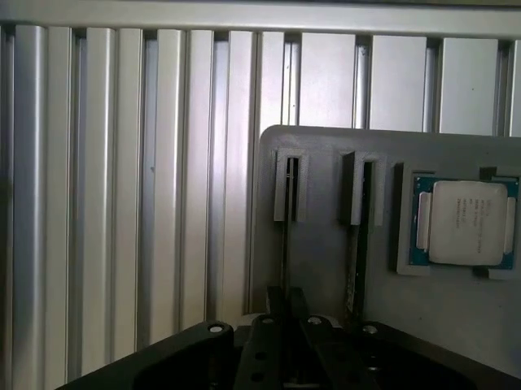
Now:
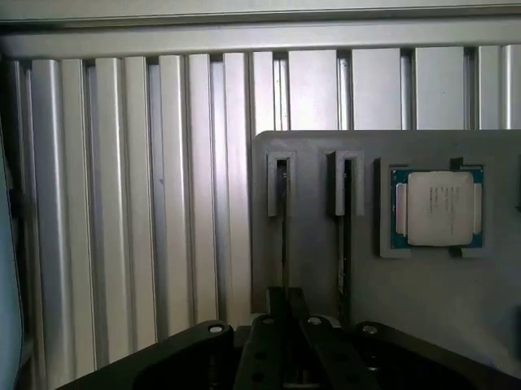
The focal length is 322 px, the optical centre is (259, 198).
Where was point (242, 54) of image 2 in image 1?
[250, 34]
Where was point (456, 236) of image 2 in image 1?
[483, 254]
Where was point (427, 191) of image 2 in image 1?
[454, 202]
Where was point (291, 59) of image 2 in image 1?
[305, 43]
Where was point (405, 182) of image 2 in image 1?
[430, 191]
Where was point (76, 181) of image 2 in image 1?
[57, 163]
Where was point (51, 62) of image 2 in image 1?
[37, 28]
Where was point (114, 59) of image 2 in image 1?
[107, 30]
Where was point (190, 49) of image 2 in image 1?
[193, 24]
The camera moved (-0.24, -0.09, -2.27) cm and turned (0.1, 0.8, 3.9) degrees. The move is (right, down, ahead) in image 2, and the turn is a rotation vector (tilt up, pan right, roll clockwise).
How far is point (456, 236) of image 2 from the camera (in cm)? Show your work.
Match in image 1: (483, 254)
Lens distortion: small
Corrected for the turn = (483, 254) rotated by (-0.1, -0.8, -3.9) degrees = (480, 239)
Disparity in x = 480 − 456 = 24 px
Pixels from centre = 480 − 259 = 221 px
Depth = (focal length × move right − pixels from centre × move ahead) / disparity = (322 × (-0.24) − 221 × (-2.27)) / 24 = (-77.28 − (-501.67)) / 24 = 424.39 / 24 = 17.7 cm
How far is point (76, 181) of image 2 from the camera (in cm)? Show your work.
Match in image 1: (57, 163)
Lens distortion: small
Corrected for the turn = (57, 163) rotated by (-0.1, -0.8, -3.9) degrees = (49, 177)
Disparity in x = 49 − 76 = -27 px
Pixels from centre = 49 − 259 = -210 px
Depth = (focal length × move right − pixels from centre × move ahead) / disparity = (322 × (-0.24) − (-210) × (-2.27)) / (-27) = (-77.28 − 476.7) / (-27) = -553.98 / (-27) = 20.5 cm
